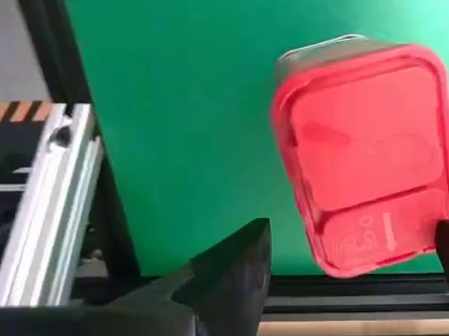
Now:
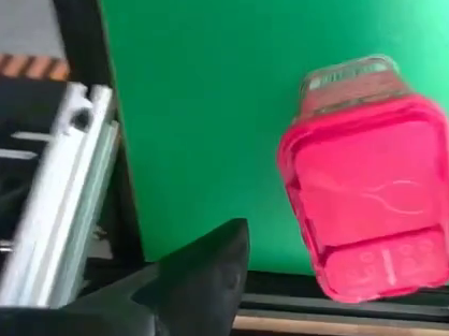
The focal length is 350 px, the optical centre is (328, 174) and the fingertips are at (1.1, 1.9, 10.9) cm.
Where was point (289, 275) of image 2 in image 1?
[283, 276]
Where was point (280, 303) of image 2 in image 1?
[284, 304]
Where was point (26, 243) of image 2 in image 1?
[14, 258]
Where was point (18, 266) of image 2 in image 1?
[4, 285]
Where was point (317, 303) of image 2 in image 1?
[319, 302]
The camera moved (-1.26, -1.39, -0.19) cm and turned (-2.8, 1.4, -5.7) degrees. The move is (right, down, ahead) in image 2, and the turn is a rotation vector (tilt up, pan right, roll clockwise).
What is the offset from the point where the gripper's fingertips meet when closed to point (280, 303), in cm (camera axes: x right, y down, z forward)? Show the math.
In image 1: (284, 304)
Lens distortion: small
With the camera's turn undone = (284, 304) rotated by (2.8, -1.4, 5.7) degrees = (264, 280)
Parallax in y = 280 - 303 = -23 px
Pixels from centre = 280 - 174 = 106 px
Depth = (focal length × move down - pixels from centre × move ahead) / parallax = (350 × (-1.39) - 106 × (-0.19)) / (-23) = (-486.5 - (-20.14)) / (-23) = -466.36 / (-23) = 20.3 cm
Right of the camera = (x - centre x) × depth / focal length = (280 - 328) × 20.3 / 350 = -2.8 cm
Down from the camera = (y - centre y) × depth / focal length = (303 - 174) × 20.3 / 350 = 7.5 cm
From the fingertips = (right, down, depth) - fingertips = (-2.8, 7.5, 20.3) - (1.1, 1.9, 10.9) = (-3.9, 5.6, 9.4) cm
If I closed now, would that point be between the fingertips? no
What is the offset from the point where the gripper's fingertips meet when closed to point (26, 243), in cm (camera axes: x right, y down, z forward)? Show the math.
In image 1: (14, 258)
Lens distortion: small
With the camera's turn undone = (14, 258) rotated by (2.8, -1.4, 5.7) degrees = (-5, 210)
Parallax in y = 210 - 243 = -33 px
Pixels from centre = 210 - 174 = 36 px
Depth = (focal length × move down - pixels from centre × move ahead) / parallax = (350 × (-1.39) - 36 × (-0.19)) / (-33) = (-486.5 - (-6.84)) / (-33) = -479.66 / (-33) = 14.5 cm
Right of the camera ≈ -12.7 cm
Down from the camera ≈ 2.9 cm
From the fingertips = (right, down, depth) - fingertips = (-12.7, 2.9, 14.5) - (1.1, 1.9, 10.9) = (-13.8, 1.0, 3.6) cm
If I closed now, would that point be between the fingertips? no
